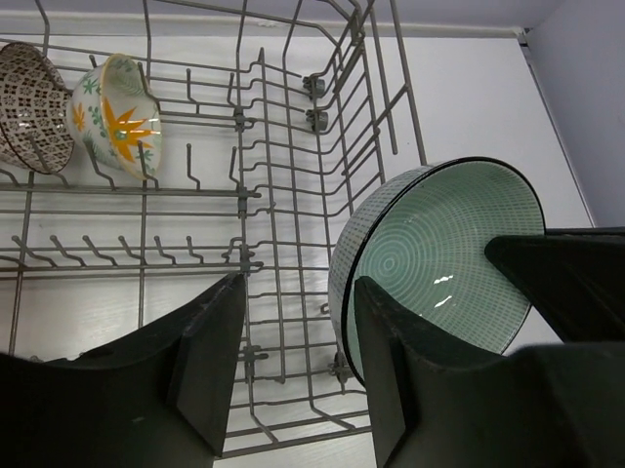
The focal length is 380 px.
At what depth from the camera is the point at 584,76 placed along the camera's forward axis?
68.7 centimetres

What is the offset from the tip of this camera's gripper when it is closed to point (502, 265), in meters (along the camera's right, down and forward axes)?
(0.099, -0.003, 0.040)

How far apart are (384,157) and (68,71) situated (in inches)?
16.43

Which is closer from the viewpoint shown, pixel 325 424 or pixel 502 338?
pixel 502 338

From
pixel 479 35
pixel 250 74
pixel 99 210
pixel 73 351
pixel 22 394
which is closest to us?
pixel 22 394

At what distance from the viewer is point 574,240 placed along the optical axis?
16.3 cm

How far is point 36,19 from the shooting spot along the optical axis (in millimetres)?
428

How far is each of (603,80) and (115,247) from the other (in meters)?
0.81

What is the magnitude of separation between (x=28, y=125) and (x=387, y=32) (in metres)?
0.53

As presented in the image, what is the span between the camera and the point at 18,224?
0.38 m

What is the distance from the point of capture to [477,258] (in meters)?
0.20

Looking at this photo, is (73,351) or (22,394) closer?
(22,394)

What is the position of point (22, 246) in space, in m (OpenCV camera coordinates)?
(-0.287, 0.007, 0.371)

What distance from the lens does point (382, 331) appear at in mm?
88

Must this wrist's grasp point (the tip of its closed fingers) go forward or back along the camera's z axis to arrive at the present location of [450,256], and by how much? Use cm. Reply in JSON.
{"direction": "forward", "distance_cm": 5.4}

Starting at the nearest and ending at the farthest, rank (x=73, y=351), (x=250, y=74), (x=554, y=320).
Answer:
(x=554, y=320) < (x=73, y=351) < (x=250, y=74)

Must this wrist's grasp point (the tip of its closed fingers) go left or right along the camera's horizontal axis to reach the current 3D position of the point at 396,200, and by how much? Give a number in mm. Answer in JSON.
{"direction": "right", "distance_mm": 35}

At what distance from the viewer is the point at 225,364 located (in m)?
0.11

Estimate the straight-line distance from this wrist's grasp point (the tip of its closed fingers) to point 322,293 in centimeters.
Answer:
31.3

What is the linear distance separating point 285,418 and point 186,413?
0.39 metres

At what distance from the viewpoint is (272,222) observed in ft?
1.50

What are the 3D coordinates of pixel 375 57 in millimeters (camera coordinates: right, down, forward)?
(97, -294, 611)

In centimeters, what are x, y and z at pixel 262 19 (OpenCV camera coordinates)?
(-7.7, -32.1, 55.4)

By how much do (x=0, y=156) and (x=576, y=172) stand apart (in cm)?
86.1

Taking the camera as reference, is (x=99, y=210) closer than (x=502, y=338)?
No

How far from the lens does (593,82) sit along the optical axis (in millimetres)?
675

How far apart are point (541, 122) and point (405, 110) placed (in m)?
0.28
